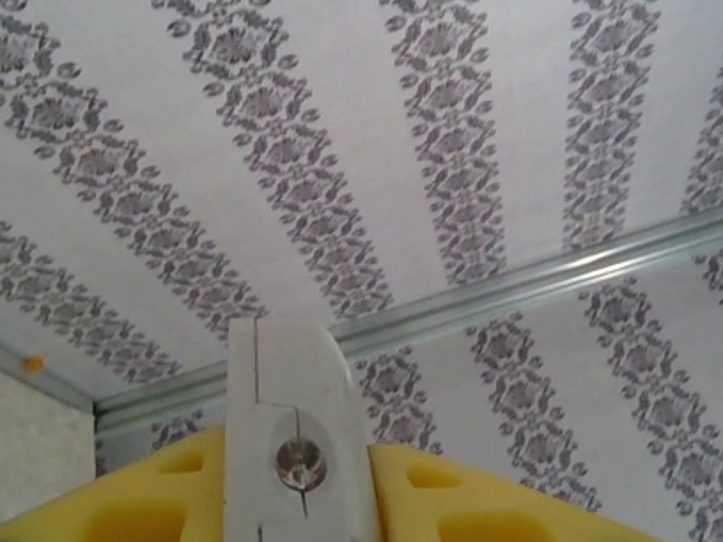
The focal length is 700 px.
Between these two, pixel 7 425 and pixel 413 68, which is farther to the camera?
pixel 7 425

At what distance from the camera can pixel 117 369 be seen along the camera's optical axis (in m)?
0.814

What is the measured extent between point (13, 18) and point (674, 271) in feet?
2.367

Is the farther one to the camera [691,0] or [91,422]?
[91,422]

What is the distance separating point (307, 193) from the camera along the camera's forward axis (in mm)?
618

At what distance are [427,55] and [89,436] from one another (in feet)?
1.862

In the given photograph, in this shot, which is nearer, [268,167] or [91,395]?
[268,167]

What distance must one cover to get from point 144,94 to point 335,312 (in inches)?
16.19

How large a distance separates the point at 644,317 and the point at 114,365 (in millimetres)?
604

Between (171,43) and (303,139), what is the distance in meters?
0.145

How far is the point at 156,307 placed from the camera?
2.358 ft

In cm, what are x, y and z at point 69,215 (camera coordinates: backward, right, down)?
(-55.9, -24.1, -4.6)

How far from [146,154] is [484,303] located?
45.9cm

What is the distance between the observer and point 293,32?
0.459 meters

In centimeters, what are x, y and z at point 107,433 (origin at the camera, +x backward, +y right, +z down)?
(-87.3, -32.1, 20.4)

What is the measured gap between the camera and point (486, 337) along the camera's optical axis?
2.727 feet

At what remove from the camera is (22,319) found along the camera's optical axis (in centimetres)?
67.3

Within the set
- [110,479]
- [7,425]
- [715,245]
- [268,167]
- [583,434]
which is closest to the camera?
[110,479]

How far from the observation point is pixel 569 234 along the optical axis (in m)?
0.790

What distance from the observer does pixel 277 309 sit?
2.574ft

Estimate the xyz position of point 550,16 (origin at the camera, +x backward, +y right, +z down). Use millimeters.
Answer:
(-507, 138, -186)

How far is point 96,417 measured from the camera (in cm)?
86.6

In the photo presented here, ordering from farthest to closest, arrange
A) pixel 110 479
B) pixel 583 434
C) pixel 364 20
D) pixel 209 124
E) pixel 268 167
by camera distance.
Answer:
pixel 583 434 → pixel 268 167 → pixel 209 124 → pixel 364 20 → pixel 110 479
